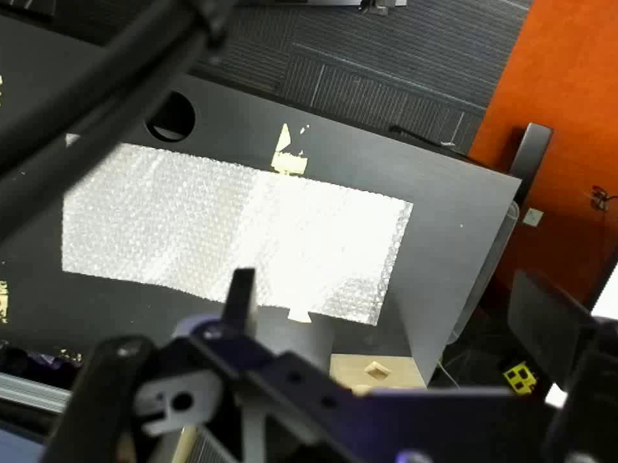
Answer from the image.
Is point (573, 352) in excess of 30 cm from the lens? (Y/N)
N.
Which of the two, point (99, 368) or the bubble wrap located at (239, 235), is further from the camera?
The bubble wrap located at (239, 235).
Compare the depth of point (419, 443) and point (553, 125); which is closer to the camera?
Point (419, 443).
Estimate depth: point (469, 268).
~79.1 cm.
how far away is point (219, 312) from the camera in this shot
~76.3 cm.
Find the real distance, not the image one, between point (469, 268) and the bubble wrap located at (239, 235).
~38.3 cm.
I'm wondering how far point (419, 443) is from point (212, 417).
~5.8 cm.
